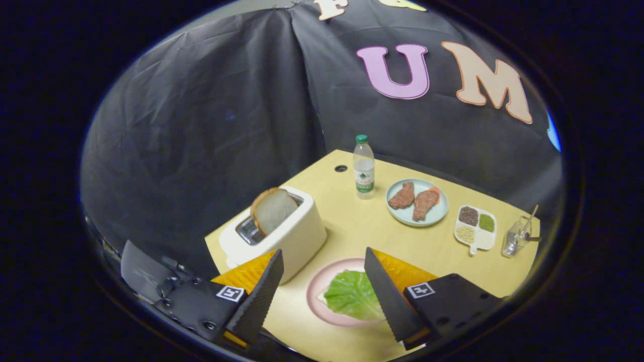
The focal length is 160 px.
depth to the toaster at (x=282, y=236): 263 millimetres
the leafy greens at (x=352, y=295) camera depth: 254 millimetres
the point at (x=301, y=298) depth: 279 millimetres
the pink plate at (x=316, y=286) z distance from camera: 290 millimetres
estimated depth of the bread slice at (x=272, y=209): 292 millimetres
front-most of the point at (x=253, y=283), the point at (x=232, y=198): the point at (x=253, y=283)
